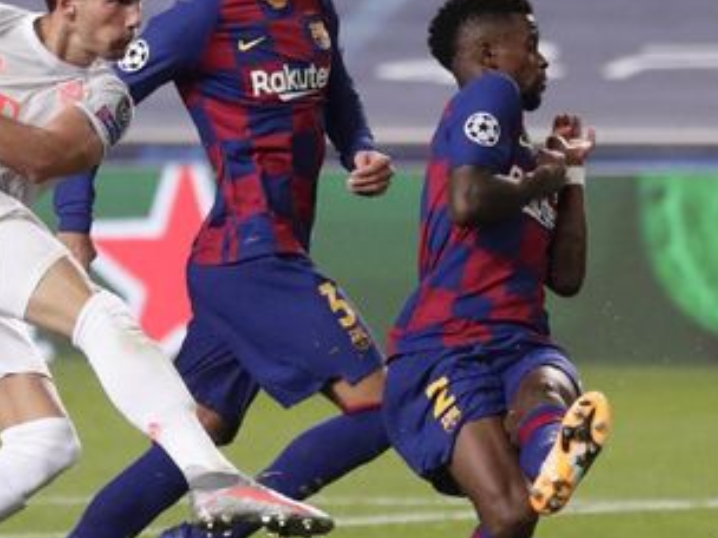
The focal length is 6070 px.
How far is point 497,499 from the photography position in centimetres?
1337

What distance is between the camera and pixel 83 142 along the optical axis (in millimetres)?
13552

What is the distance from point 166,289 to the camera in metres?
32.4

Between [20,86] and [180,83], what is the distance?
69.9 inches

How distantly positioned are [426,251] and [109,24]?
0.98m

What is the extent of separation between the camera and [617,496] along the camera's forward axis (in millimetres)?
22824

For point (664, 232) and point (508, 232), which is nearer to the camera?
point (508, 232)

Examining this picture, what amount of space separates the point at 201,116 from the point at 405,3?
2749cm

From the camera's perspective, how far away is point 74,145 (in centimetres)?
1351

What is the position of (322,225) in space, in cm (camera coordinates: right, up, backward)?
(-20, 24, -3350)

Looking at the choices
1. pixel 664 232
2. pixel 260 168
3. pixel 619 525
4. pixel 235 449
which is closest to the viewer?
pixel 260 168

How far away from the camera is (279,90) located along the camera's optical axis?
15446mm

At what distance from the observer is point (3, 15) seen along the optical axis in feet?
45.8

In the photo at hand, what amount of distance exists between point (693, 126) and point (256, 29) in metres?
24.4

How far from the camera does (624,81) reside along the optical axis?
40822 millimetres

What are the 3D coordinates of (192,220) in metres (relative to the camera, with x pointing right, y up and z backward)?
(-0.90, 0.26, -32.67)

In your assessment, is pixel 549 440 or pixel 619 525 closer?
pixel 549 440

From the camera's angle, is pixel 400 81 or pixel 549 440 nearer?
pixel 549 440

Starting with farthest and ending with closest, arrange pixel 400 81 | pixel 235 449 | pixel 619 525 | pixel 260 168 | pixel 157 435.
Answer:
pixel 400 81 → pixel 235 449 → pixel 619 525 → pixel 260 168 → pixel 157 435

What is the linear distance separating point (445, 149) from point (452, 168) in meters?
0.08

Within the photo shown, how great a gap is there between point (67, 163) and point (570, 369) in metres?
1.29

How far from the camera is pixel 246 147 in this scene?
15385mm

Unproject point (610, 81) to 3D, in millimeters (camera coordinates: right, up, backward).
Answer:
(1694, 1264, -40854)
